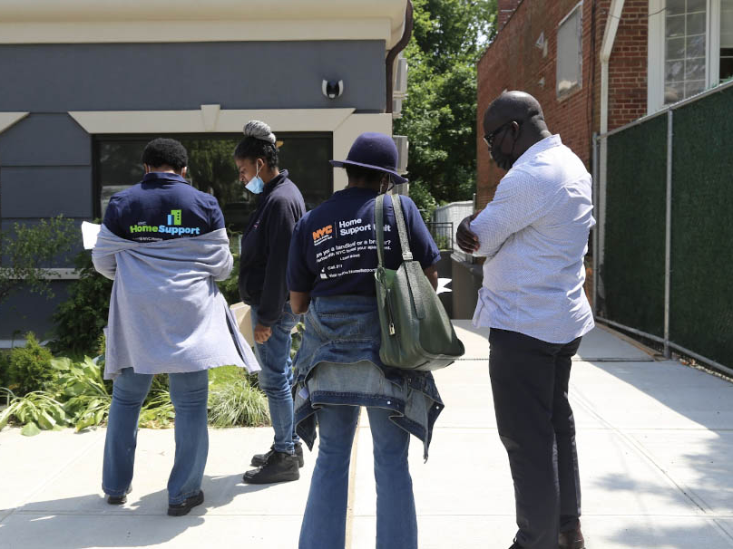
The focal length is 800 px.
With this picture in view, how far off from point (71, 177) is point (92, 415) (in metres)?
3.44

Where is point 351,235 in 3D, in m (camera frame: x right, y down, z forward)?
(-0.06, -0.15, 3.09)

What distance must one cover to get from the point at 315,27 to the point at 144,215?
470 centimetres

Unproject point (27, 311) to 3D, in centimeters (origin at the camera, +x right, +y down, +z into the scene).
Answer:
(-350, 38, 829)

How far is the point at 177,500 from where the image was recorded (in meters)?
4.10

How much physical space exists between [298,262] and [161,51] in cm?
574

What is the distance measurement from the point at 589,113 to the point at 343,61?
4.72 metres

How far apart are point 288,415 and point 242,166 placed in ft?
4.68

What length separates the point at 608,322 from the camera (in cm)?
1025

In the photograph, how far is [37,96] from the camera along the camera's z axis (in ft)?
27.0

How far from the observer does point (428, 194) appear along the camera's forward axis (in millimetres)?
35742

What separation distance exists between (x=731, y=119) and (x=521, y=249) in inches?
184

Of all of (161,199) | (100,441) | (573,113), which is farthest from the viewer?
(573,113)

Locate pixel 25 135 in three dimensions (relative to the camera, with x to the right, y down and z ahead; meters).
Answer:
(-3.51, -1.44, 8.27)

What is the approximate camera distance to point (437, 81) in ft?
123

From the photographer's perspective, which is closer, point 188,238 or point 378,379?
point 378,379

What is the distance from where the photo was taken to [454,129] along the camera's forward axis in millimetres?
36877

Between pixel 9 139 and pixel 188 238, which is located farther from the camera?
pixel 9 139

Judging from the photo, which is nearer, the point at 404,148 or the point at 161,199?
the point at 161,199

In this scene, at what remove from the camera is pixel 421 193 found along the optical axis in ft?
116

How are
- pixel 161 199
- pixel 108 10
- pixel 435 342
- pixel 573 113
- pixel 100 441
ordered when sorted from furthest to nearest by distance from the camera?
pixel 573 113 → pixel 108 10 → pixel 100 441 → pixel 161 199 → pixel 435 342

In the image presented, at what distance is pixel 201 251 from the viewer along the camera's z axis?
13.5ft

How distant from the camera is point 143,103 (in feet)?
27.1
